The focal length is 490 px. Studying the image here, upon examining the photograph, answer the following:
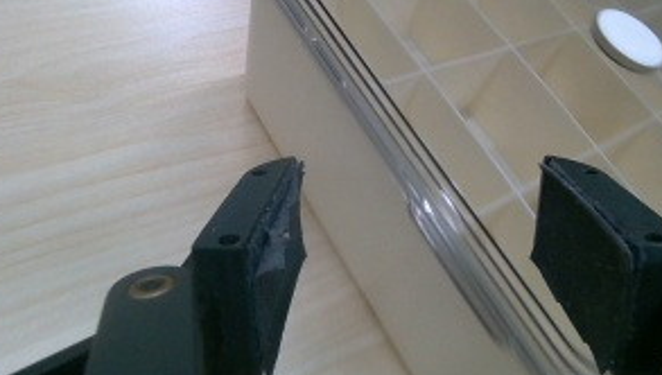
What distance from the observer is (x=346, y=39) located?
0.152 meters

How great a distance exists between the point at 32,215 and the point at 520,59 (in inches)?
8.39

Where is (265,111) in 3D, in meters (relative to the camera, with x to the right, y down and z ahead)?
(-0.028, -0.033, 0.218)

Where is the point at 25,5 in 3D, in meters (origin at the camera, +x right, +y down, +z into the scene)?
(-0.137, -0.083, 0.229)

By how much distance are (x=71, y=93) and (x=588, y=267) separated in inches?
8.22

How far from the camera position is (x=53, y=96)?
210mm

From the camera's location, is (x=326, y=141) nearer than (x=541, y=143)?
Yes

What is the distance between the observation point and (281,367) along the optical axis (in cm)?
17.9

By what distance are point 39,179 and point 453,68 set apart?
0.562 ft

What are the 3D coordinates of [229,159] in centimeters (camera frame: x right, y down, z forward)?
(-4.3, -1.2, 21.6)

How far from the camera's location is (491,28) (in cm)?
23.3

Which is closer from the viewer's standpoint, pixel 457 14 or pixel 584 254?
pixel 584 254

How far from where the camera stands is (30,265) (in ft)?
0.581

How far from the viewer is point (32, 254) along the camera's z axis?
0.587 feet

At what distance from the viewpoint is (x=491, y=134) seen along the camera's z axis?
0.838 ft

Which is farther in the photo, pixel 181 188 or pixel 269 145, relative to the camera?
pixel 269 145

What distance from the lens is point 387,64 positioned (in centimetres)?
22.0

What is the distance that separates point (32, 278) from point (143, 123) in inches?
2.88

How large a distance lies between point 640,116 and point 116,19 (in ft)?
0.882

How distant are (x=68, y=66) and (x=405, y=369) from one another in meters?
0.189

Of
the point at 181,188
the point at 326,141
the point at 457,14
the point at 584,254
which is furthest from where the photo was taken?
the point at 457,14

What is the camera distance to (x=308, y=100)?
17.6cm

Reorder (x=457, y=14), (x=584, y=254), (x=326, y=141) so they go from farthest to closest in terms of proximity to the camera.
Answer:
1. (x=457, y=14)
2. (x=326, y=141)
3. (x=584, y=254)
